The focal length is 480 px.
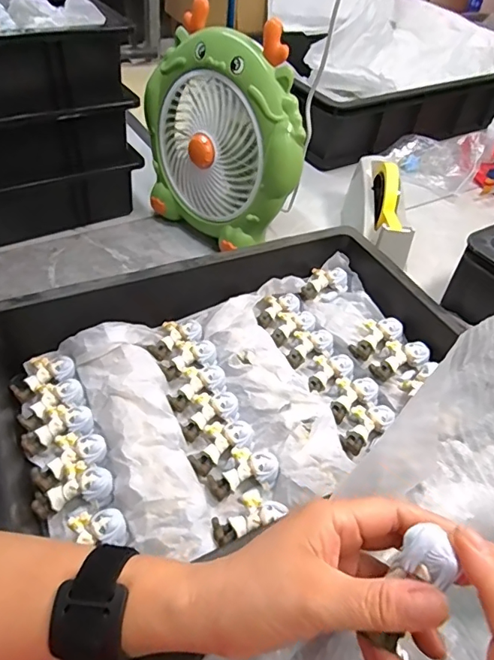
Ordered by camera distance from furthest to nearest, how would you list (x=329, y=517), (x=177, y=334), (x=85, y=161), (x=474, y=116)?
(x=474, y=116) > (x=85, y=161) > (x=177, y=334) > (x=329, y=517)

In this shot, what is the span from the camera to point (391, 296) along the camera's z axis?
1.805 ft

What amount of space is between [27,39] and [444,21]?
100.4 cm

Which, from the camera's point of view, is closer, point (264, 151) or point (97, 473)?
point (97, 473)

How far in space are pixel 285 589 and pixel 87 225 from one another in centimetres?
62.2

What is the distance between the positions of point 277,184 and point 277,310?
0.147 metres

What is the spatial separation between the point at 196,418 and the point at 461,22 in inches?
45.06

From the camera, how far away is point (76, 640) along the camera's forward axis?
0.225m

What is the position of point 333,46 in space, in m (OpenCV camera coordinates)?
(0.190, -0.620, 1.056)

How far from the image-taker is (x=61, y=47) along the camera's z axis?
0.513 meters

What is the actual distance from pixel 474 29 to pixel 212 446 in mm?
1101

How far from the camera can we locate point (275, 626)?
8.23 inches

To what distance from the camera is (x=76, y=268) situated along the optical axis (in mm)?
652

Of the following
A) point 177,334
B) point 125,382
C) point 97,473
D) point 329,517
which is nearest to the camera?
point 329,517

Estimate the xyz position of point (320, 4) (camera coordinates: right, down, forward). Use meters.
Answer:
(0.169, -0.743, 1.098)

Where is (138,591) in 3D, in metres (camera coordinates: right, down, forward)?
(-0.051, 0.123, 0.228)

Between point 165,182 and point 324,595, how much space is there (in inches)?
23.43

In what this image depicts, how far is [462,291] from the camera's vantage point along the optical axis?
0.592m

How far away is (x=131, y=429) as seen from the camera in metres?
0.424

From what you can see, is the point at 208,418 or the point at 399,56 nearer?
the point at 208,418

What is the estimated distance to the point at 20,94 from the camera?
711 mm

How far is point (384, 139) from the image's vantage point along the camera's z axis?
35.52 inches

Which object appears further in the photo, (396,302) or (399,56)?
(399,56)
